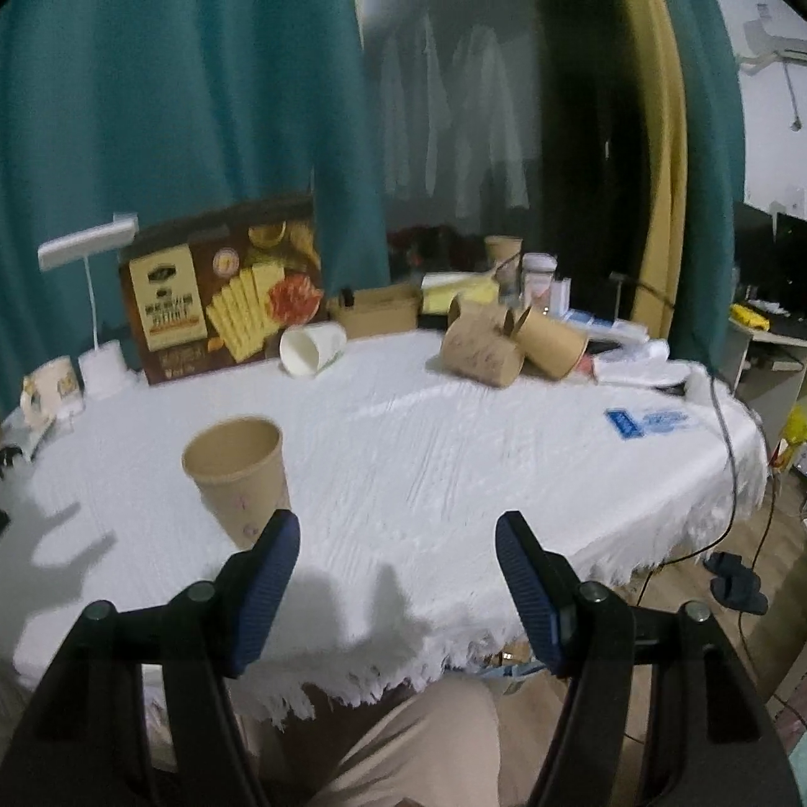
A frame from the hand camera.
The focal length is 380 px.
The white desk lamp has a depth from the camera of 20.7 in.
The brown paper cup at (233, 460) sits 10.7 in from the camera.
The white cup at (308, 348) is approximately 2.7 in in width.
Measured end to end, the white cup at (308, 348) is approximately 3.8 in.
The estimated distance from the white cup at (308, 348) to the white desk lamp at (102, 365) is 15.9 in.
